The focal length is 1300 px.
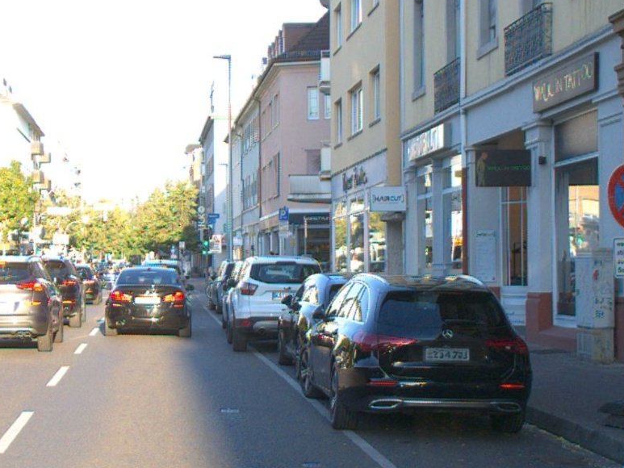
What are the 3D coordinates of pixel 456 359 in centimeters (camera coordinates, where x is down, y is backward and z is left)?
(109, -1201, -130)

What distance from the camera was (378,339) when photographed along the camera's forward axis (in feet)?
39.4

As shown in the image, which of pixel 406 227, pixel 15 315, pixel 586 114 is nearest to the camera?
pixel 586 114

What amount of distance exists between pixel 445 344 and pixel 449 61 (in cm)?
1786

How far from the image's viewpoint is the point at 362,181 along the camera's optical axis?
40.4m

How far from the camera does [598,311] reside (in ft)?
60.4

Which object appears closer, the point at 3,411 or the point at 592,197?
the point at 3,411

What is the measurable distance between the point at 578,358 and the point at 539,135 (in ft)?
14.9

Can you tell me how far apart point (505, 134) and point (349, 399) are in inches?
592

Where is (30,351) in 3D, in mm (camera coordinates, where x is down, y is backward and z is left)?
(1995, -22800, 4997)

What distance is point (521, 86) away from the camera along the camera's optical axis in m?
23.3

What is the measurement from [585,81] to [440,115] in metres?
9.47

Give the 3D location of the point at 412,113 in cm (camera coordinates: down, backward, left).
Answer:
(-289, -3316, -248)

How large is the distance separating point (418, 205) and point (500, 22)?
924 cm

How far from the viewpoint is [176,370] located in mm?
18871

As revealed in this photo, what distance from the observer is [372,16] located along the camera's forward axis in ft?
126

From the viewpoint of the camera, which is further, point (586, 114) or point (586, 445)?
point (586, 114)

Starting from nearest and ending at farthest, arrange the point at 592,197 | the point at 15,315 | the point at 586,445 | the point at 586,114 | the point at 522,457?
1. the point at 522,457
2. the point at 586,445
3. the point at 586,114
4. the point at 15,315
5. the point at 592,197

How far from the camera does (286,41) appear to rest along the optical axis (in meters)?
69.3

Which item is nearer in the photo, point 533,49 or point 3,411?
point 3,411

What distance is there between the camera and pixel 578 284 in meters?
19.0

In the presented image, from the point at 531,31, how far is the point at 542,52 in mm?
868

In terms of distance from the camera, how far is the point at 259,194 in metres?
78.2
